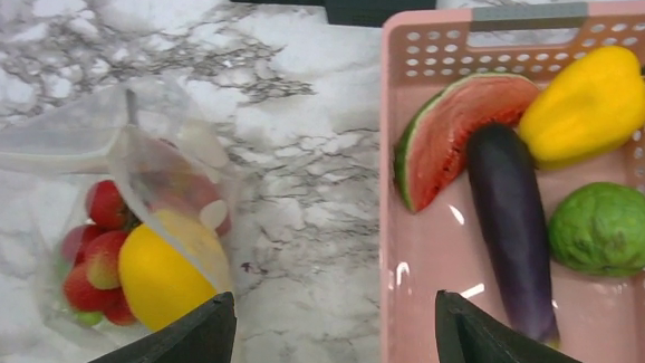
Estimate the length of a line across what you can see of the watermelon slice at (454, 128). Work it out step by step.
Physical size ≈ 12.9 cm
Endpoints: (396, 183), (513, 74)
Size in the image = sqrt((513 - 396)^2 + (183 - 74)^2) = 160 px
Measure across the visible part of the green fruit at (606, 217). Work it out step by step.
Physical size ≈ 6.6 cm
Endpoints: (606, 182), (606, 275)
Size in the image = 275 - 182 = 93 px
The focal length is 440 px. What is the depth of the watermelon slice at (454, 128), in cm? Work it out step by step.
Depth = focal length * physical size / size in the image = 440 * 12.9 / 160 = 35.5 cm
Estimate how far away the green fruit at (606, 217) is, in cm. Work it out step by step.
Depth = focal length * physical size / size in the image = 440 * 6.6 / 93 = 31.2 cm
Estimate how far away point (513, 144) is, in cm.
33.3
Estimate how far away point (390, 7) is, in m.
0.383
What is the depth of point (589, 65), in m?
0.310
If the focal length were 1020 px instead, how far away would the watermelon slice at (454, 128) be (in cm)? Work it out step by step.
Depth = focal length * physical size / size in the image = 1020 * 12.9 / 160 = 82.2 cm
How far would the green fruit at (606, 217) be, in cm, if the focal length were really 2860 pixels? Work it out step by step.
Depth = focal length * physical size / size in the image = 2860 * 6.6 / 93 = 203.0 cm
